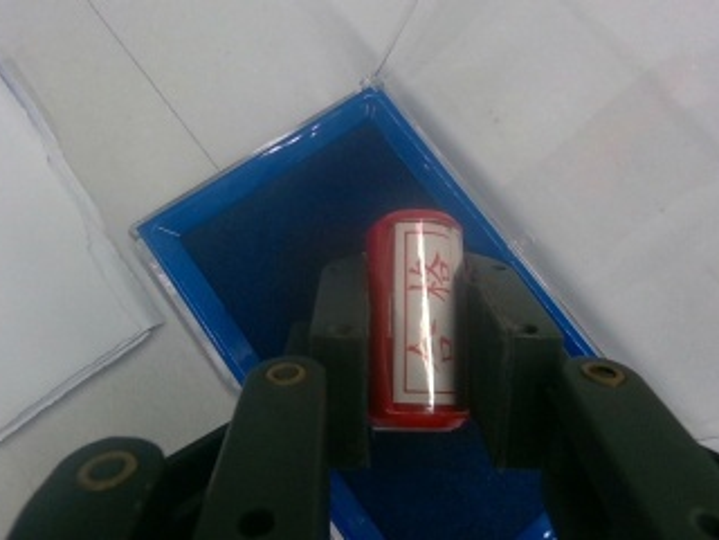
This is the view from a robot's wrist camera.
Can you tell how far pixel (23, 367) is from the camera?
Roughly 0.134 metres
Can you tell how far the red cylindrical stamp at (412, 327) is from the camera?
Roughly 0.090 metres
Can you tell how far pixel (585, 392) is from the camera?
Roughly 0.066 metres
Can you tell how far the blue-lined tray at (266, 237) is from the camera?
Roughly 0.135 metres
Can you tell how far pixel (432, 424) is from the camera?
Roughly 0.088 metres
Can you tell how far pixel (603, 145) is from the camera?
Roughly 0.167 metres
